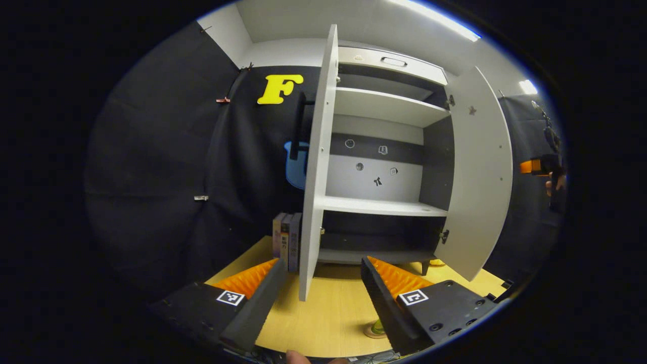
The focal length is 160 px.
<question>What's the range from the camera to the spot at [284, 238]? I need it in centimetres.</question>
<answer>roughly 60.1 cm</answer>
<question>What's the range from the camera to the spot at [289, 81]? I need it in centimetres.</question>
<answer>roughly 91.1 cm</answer>
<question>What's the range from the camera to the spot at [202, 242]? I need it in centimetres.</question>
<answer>roughly 75.9 cm</answer>
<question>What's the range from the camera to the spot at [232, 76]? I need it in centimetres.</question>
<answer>roughly 78.4 cm</answer>
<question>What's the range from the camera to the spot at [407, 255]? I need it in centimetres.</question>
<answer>roughly 50.1 cm</answer>
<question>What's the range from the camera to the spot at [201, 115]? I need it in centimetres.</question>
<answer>roughly 66.1 cm</answer>
